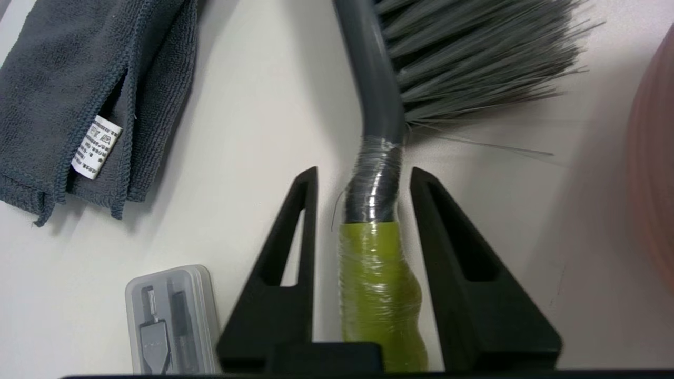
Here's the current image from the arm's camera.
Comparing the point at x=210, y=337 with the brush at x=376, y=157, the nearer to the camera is the brush at x=376, y=157.
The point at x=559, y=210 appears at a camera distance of 12.8 centimeters.
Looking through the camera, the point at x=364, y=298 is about 9.8 centimeters away.
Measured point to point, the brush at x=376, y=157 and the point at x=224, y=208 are 9.3 centimeters apart.
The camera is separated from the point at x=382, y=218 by 10.2 centimeters.
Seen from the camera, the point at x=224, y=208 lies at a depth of 16.5 centimeters.
